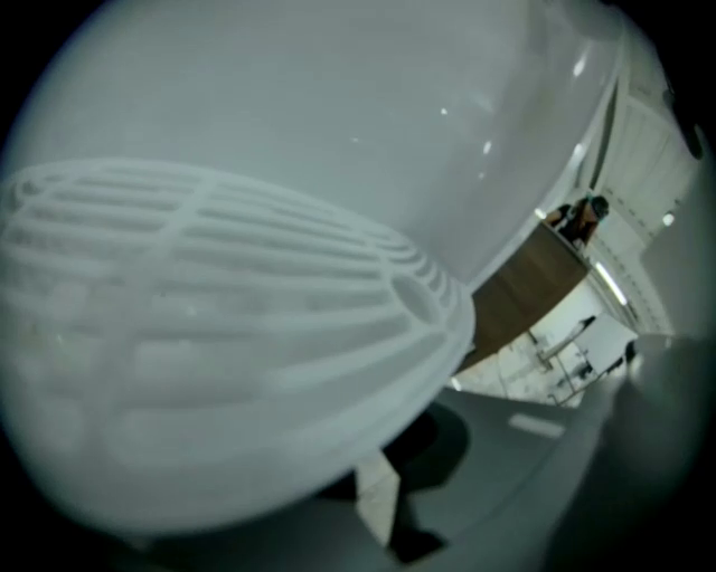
By my estimate, the point at 467,373 is 0.79 m from the camera.
Measured point to point, the point at 467,373 and the point at 478,359 are 0.26 m apart.
Between the point at 478,359 and the point at 470,385, the one more in the foreground is the point at 478,359.
The camera is separated from the point at 492,350 by 0.58 m.
A string stretched from the point at 492,350 to the point at 470,385 would measure 0.31 m.
